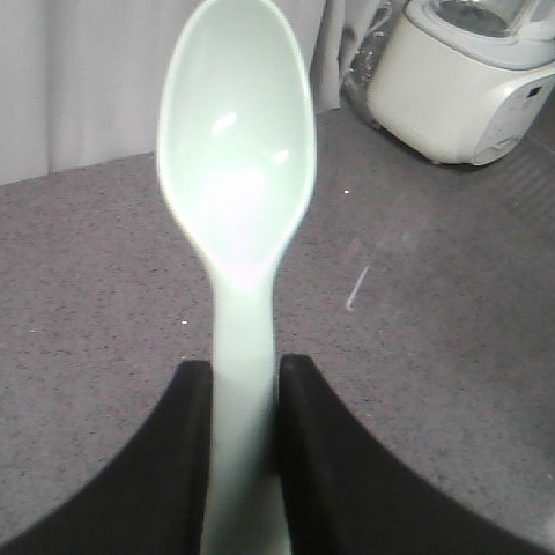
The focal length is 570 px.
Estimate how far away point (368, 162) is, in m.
0.800
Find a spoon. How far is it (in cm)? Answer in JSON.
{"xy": [237, 152], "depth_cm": 14.8}
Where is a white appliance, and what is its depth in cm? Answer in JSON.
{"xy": [463, 81], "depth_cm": 73.1}
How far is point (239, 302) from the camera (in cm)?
11.8
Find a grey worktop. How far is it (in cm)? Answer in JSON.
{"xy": [24, 301], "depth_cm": 51.9}
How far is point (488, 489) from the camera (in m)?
0.479
